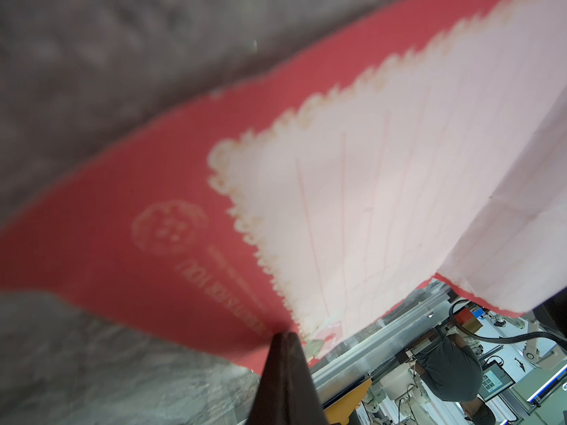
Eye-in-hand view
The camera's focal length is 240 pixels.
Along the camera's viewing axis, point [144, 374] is 6.4 centimetres out.
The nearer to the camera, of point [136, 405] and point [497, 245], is point [136, 405].
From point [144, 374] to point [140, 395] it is 1.5 centimetres.
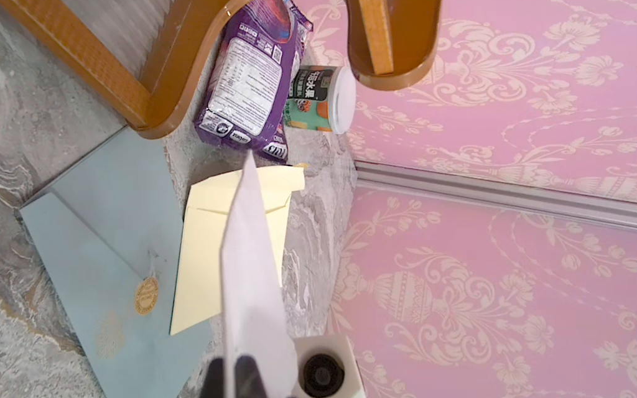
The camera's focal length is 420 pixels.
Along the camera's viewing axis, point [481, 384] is 76.2 centimetres out.
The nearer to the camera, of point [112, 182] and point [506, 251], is point [112, 182].
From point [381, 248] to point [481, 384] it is 24.4 centimetres.
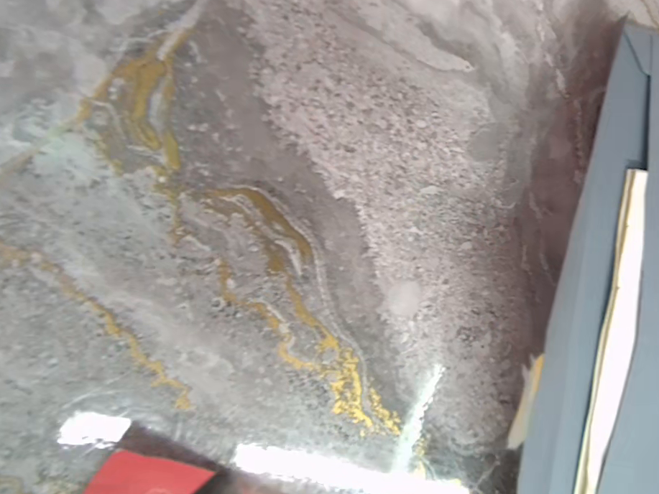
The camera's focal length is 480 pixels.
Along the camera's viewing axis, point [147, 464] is 16.3 centimetres out.
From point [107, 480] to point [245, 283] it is 6.3 centimetres.
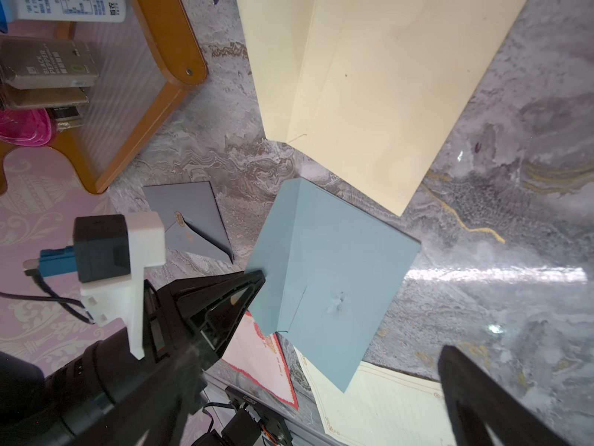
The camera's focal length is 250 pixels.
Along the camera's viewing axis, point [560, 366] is 14.5 centimetres out.
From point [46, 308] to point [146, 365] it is 58.5 centimetres.
